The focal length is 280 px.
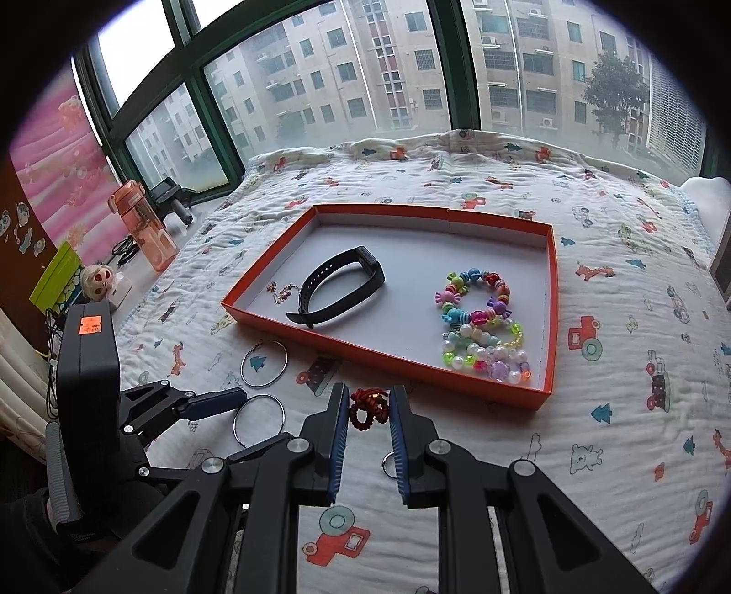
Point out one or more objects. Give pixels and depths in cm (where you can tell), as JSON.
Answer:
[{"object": "orange tray", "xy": [389, 357], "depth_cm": 18.2}, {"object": "orange water bottle", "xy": [141, 224]}, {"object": "black wristband", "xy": [340, 285], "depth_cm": 28.4}]

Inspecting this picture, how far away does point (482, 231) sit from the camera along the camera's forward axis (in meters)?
0.278

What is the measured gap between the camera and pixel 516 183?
34.6 centimetres

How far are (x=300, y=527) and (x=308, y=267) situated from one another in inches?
10.38

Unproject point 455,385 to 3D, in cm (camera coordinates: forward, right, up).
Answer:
(17.4, 5.8, -4.5)

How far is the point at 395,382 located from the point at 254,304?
0.614 ft

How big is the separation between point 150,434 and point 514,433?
0.810ft

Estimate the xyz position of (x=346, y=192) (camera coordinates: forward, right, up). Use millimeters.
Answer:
(423, -33, 200)

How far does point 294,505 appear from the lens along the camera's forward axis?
0.202 ft

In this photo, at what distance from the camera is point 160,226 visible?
1.483 ft

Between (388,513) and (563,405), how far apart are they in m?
0.137

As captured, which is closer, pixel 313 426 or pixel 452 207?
pixel 313 426

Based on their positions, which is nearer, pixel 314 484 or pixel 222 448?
pixel 314 484

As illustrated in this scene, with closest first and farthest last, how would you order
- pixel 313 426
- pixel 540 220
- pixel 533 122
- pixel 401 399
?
pixel 313 426
pixel 401 399
pixel 540 220
pixel 533 122

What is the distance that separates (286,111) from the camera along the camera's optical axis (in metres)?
0.510

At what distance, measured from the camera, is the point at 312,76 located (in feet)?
1.401

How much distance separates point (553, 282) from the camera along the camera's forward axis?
7.64 inches

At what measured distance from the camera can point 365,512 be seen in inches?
5.64
